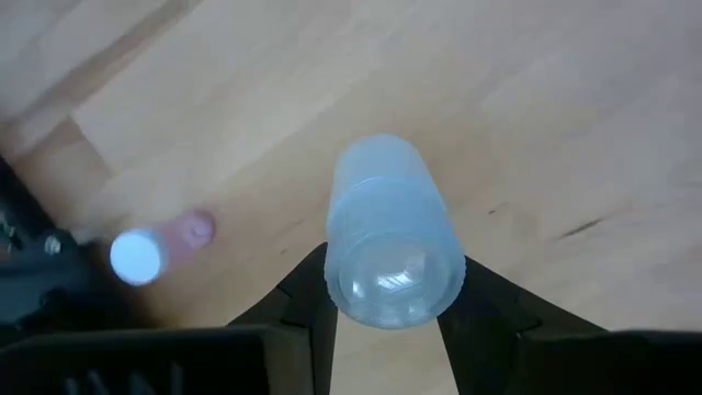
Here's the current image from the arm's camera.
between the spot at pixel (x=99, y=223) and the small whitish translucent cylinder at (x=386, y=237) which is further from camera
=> Farther: the spot at pixel (x=99, y=223)
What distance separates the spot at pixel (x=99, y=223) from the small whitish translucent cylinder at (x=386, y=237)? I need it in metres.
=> Best guess: 0.253m.
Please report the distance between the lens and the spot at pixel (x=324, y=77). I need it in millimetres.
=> The spot at pixel (x=324, y=77) sits about 214mm away.
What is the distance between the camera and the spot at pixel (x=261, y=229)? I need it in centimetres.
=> Somewhere near 23.3cm.
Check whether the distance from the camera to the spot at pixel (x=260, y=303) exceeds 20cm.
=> Nope
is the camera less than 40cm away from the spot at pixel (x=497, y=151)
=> Yep
